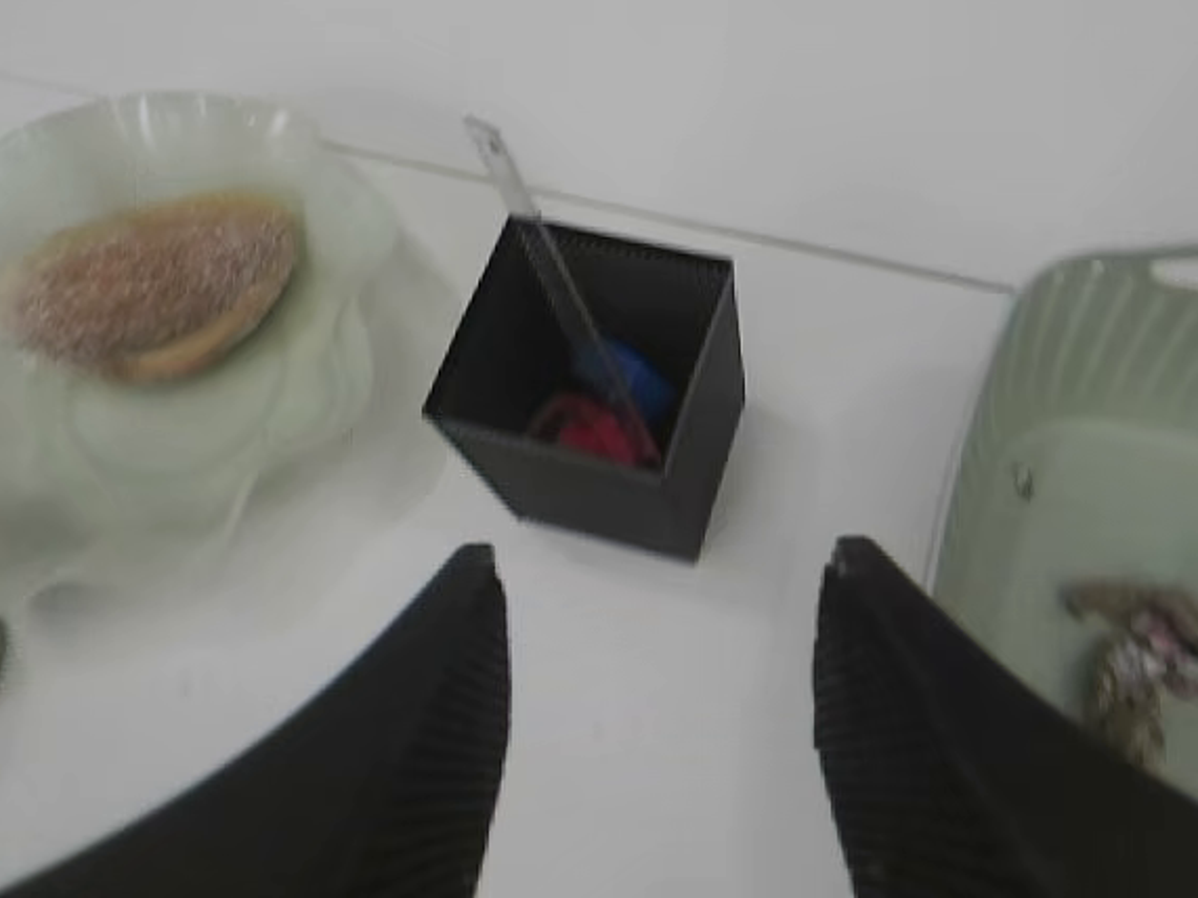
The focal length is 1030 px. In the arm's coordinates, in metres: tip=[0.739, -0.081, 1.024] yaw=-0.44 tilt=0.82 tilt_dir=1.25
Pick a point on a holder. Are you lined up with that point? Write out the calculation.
Holder: at (601, 468)
Spot straight below the gripper: (732, 703)
Error right in the picture ~ -0.031 m
Error up in the picture ~ 0.056 m
Picture right, in the arm's axes = (cos(yaw), sin(yaw)) = (cos(-0.44), sin(-0.44)) = (0.905, -0.426)
Picture up, in the arm's axes = (-sin(yaw), cos(yaw)) = (0.426, 0.905)
Move = error right * picture right + error up * picture up = -0.031 * (0.905, -0.426) + 0.056 * (0.426, 0.905) = (-0.004, 0.064) m
New position = tip + move = (0.739, -0.081) + (-0.004, 0.064) = (0.735, -0.017) m
Distance to move = sqrt((-0.004)**2 + 0.064**2) = 0.064 m
Lined up (within 0.02 m)? 0.064 >= 0.02, so no
